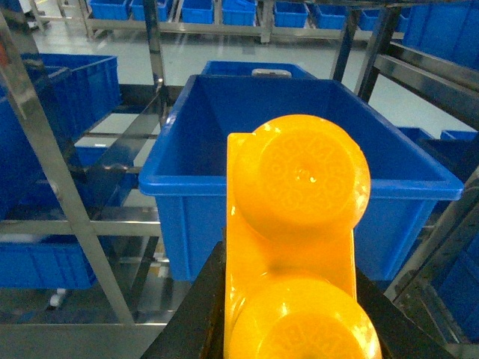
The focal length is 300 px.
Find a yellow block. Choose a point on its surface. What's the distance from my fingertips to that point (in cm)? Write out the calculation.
Where the fingertips would meet: pixel (272, 254), depth: about 10.0 cm
Yellow block: pixel (296, 239), depth: about 6.4 cm
Ahead = object depth - fingertip depth = 6.4 - 10.0 = -3.6 cm
Right of the fingertips: about 0.2 cm
Down from the fingertips: about -1.1 cm
Distance = sqrt(ahead^2 + right^2 + down^2) = sqrt((-3.6)^2 + 0.2^2 + (-1.1)^2) = 3.8 cm
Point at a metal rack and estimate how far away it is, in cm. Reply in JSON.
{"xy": [55, 171], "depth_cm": 44.1}
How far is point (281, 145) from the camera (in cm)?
6.2
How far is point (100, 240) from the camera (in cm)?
55.7
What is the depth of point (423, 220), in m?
0.35
